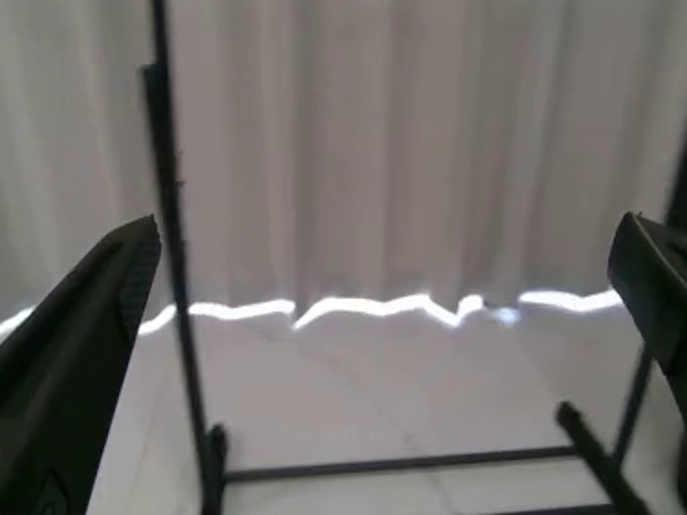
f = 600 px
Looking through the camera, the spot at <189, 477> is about 107.9 cm away.
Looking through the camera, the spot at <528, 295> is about 160.7 cm away.
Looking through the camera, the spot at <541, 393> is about 132.2 cm away.
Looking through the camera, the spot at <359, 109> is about 136.4 cm away.
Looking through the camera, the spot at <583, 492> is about 107.3 cm away.
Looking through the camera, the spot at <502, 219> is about 151.8 cm away.
